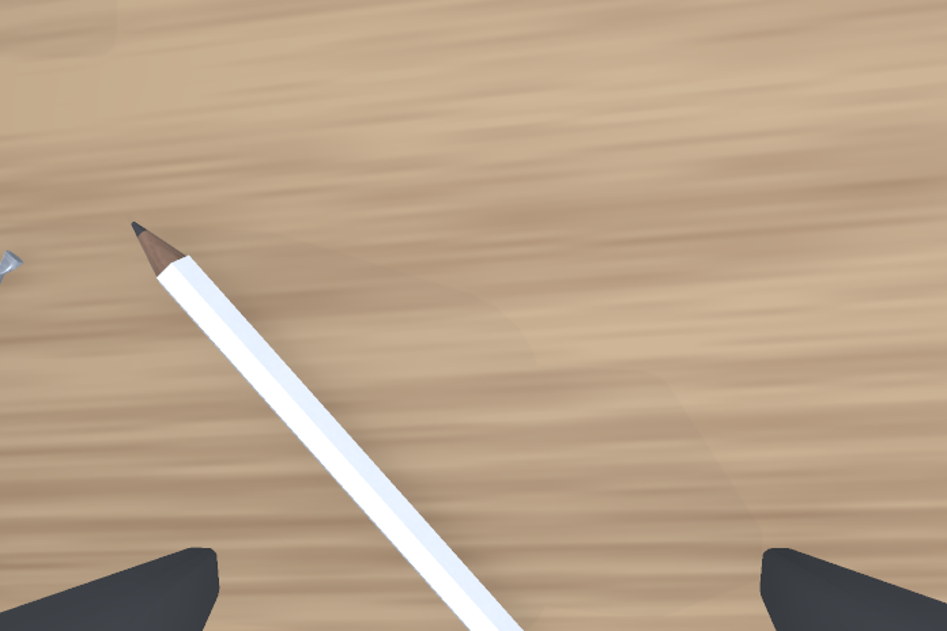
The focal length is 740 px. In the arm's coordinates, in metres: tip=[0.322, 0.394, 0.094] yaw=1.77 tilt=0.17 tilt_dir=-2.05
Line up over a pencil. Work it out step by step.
Pencil: at (334, 448)
Where the gripper would land: (498, 545)
Error right in the picture ≈ -0.026 m
Error up in the picture ≈ 0.018 m
Picture right, in the arm's axes = (cos(yaw), sin(yaw)) = (cos(1.77), sin(1.77)) = (-0.198, 0.980)
Picture up, in the arm's axes = (-sin(yaw), cos(yaw)) = (-0.980, -0.198)
Move = error right * picture right + error up * picture up = -0.026 * (-0.198, 0.980) + 0.018 * (-0.980, -0.198) = (-0.012, -0.029) m
New position = tip + move = (0.322, 0.394) + (-0.012, -0.029) = (0.310, 0.365) m
Distance to move = sqrt((-0.012)^2 + (-0.029)^2) = 0.031 m
Lined up to begin with (within 0.02 m)? 0.031 >= 0.02, so no
